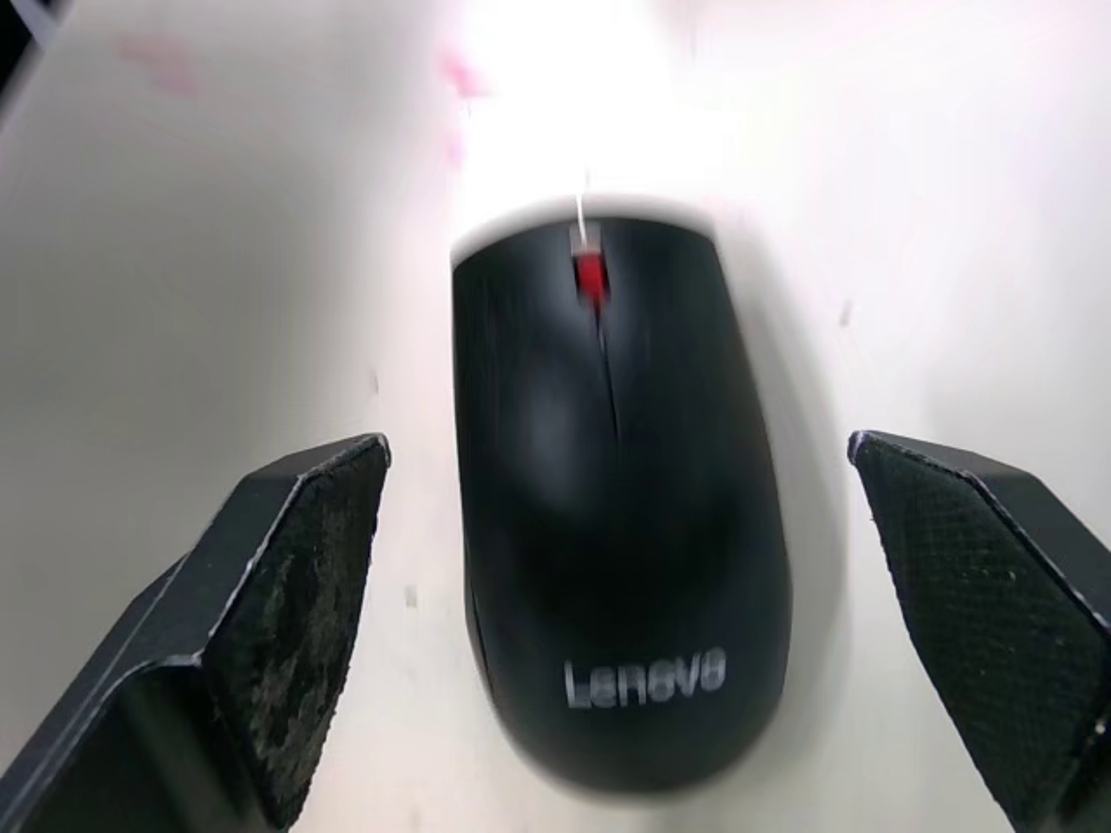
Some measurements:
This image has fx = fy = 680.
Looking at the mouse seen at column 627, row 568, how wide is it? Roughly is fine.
around 6 centimetres
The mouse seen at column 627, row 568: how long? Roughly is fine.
around 10 centimetres
